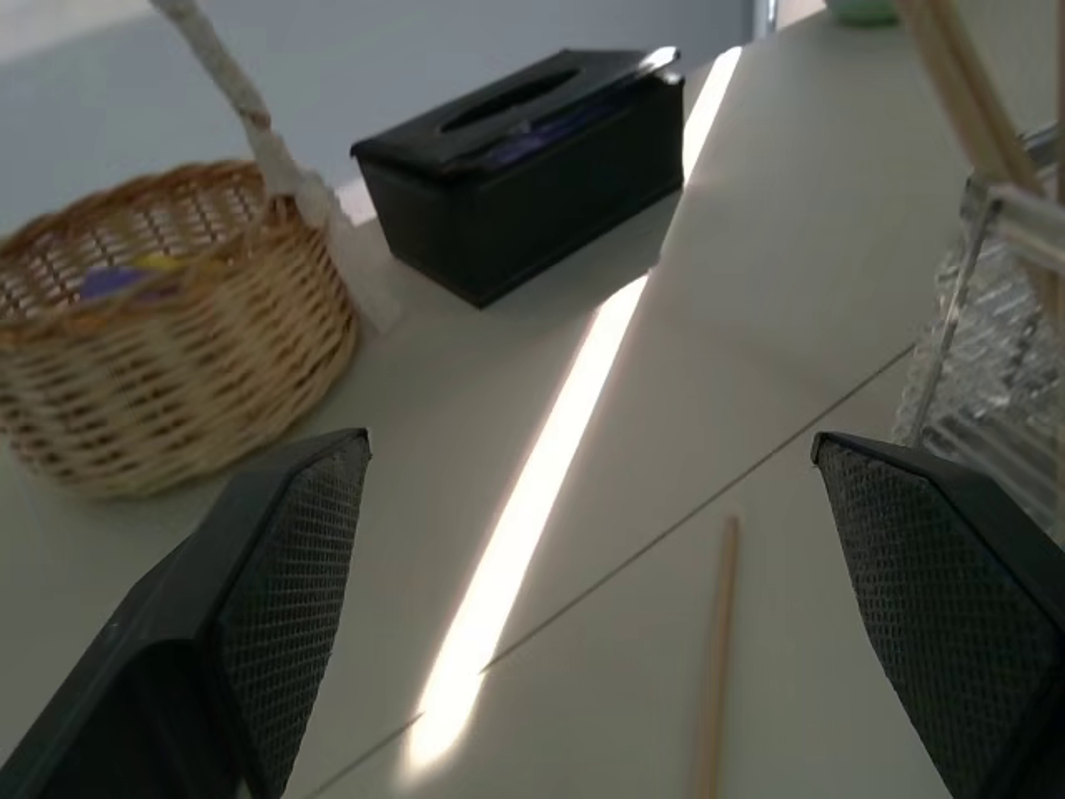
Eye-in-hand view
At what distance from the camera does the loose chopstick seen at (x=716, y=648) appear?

Approx. 0.237 m.

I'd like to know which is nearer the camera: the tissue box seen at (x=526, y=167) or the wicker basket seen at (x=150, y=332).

The wicker basket.

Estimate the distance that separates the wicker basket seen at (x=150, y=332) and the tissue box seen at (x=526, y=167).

Approx. 0.229 m.

